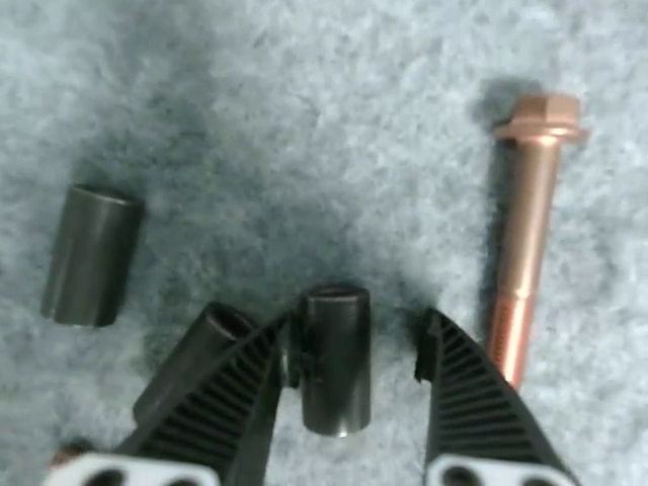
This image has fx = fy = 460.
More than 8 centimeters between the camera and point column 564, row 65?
yes
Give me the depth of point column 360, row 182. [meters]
~0.113 meters
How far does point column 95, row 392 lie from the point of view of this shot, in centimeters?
~12.4 centimeters
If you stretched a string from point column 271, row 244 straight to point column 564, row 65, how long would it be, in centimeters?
~8.2 centimeters
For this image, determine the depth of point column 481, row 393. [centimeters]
~9.1 centimeters
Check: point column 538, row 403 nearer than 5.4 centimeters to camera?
no
